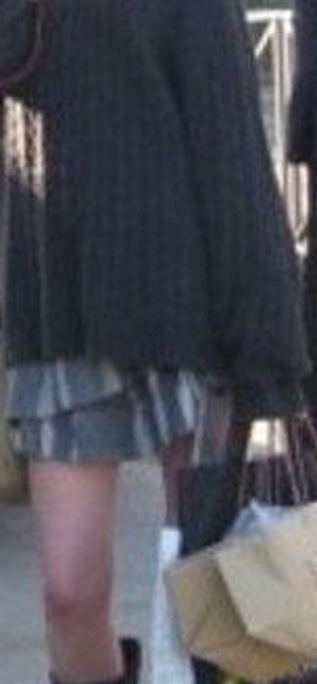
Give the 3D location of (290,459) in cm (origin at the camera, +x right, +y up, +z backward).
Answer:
(20, -18, -449)

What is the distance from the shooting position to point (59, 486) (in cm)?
451

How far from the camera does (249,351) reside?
14.3ft

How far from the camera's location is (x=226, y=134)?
14.3 feet

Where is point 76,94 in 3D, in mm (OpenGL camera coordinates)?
(-125, 375, -4407)

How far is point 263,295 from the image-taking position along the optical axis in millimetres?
4385

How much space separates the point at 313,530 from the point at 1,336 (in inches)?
26.9

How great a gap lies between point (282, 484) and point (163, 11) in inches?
29.6

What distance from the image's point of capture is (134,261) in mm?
4394

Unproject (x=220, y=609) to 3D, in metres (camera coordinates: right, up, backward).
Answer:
(0.09, -0.39, -4.29)

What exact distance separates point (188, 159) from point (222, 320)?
0.25m

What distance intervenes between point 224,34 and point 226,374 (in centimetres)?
52

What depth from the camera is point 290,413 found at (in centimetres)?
445

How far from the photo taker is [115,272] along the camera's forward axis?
14.4 feet

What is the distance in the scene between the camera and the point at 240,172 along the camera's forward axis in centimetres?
438

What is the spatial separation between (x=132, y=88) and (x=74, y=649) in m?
0.91

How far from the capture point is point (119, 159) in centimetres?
439

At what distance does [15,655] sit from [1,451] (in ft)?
5.40
